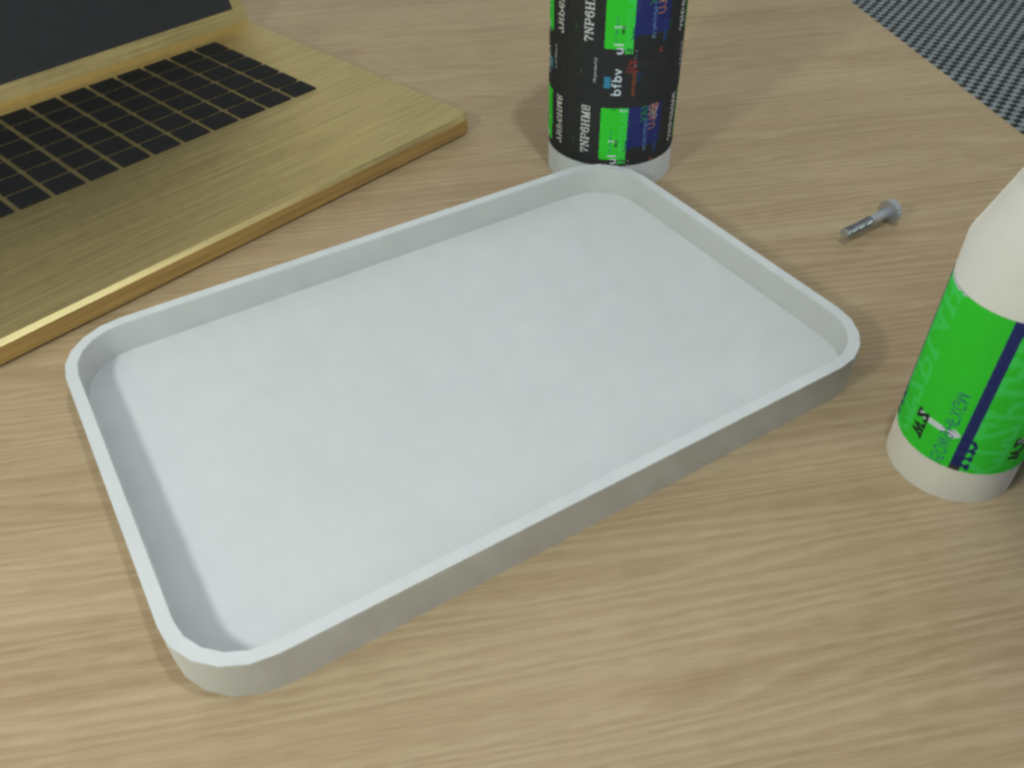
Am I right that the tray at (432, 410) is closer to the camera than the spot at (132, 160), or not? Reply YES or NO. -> YES.
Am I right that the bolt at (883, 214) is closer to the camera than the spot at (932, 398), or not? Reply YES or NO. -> NO.
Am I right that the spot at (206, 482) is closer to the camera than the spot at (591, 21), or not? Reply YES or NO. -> YES.
